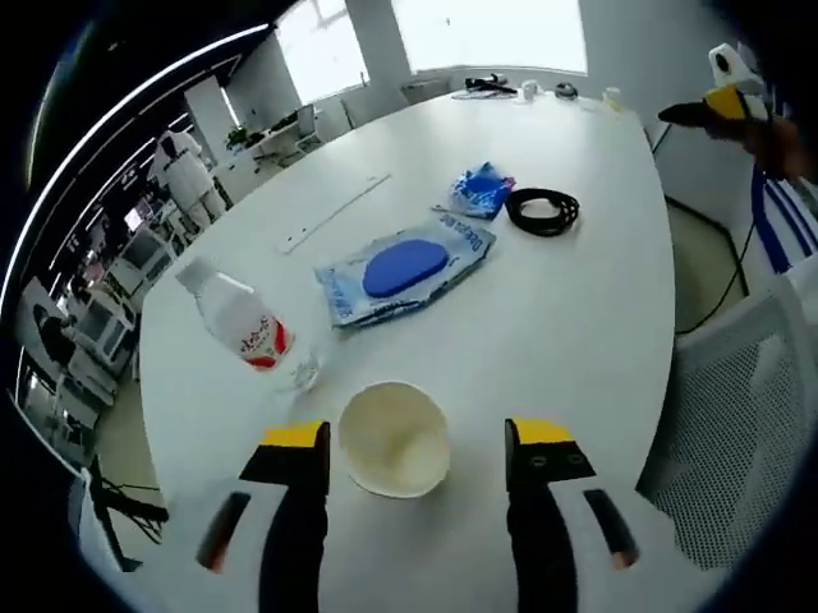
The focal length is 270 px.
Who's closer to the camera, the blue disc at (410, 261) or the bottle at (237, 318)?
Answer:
the bottle
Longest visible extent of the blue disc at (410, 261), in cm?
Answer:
11.0 centimeters
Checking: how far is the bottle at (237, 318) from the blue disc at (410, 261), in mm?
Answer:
217 millimeters
